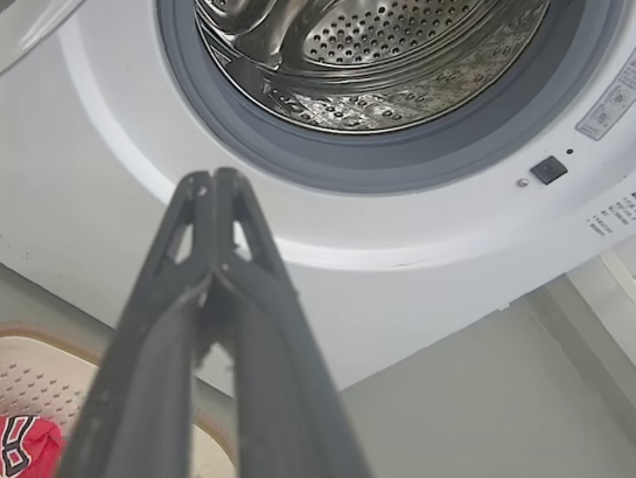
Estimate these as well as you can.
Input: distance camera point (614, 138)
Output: Roughly 50.1cm.
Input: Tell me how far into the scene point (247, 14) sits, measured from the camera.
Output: Roughly 79.9cm.
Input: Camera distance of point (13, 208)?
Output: Roughly 53.2cm.
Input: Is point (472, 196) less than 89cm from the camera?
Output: Yes.
